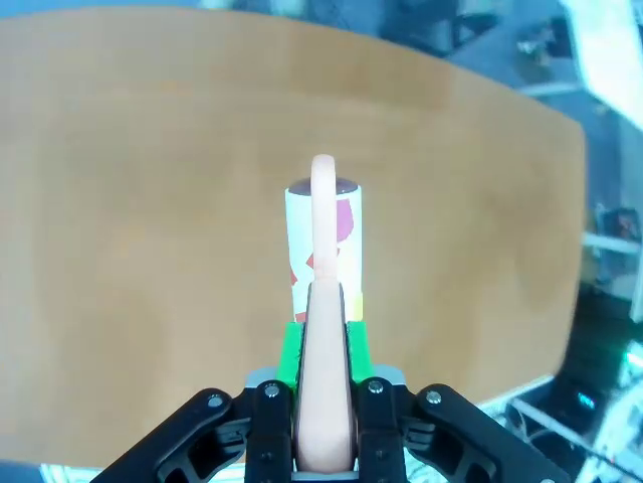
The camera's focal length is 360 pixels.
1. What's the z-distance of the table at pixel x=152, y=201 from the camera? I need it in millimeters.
365mm from the camera.
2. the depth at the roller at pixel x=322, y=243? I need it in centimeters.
Roughly 15.1cm from the viewpoint.
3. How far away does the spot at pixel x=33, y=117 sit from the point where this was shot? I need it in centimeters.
That's 29.6cm.
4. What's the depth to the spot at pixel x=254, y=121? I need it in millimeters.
The spot at pixel x=254, y=121 sits about 396mm away.
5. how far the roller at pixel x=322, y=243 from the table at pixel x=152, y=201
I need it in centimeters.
28.5cm or so.
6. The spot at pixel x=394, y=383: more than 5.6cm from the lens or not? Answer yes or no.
yes
